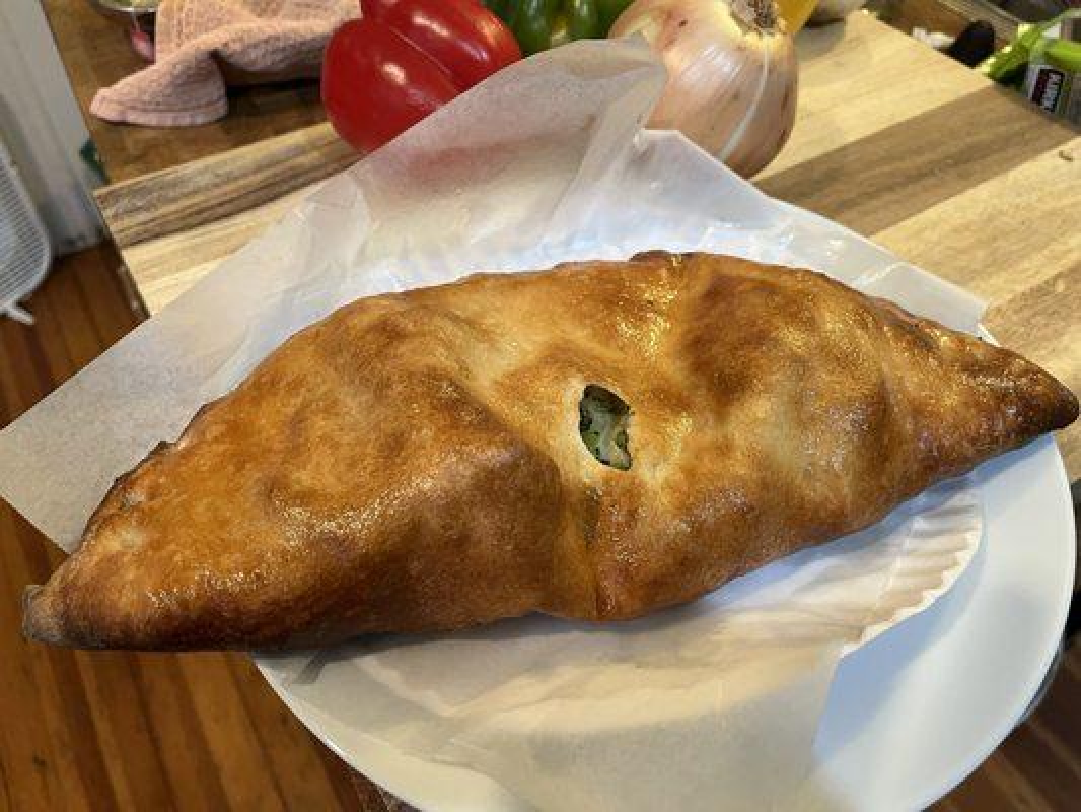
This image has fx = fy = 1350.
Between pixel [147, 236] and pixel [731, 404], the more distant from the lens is pixel [147, 236].
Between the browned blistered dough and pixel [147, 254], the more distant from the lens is pixel [147, 254].
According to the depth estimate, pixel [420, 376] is 0.396 m from the camera.
